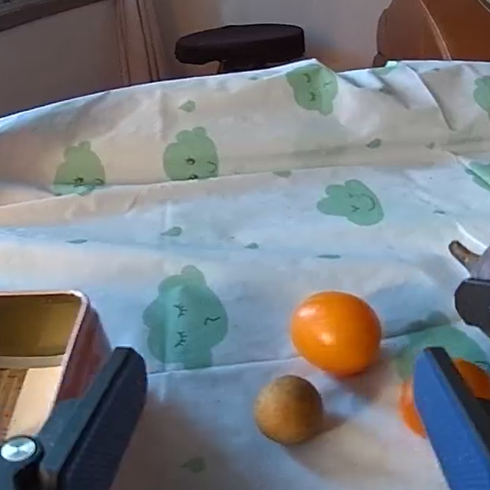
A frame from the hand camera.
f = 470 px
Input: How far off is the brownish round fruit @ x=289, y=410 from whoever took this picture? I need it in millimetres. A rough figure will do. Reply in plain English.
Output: I'd say 161 mm.
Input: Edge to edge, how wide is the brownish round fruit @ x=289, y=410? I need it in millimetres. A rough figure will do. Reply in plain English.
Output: About 26 mm across.
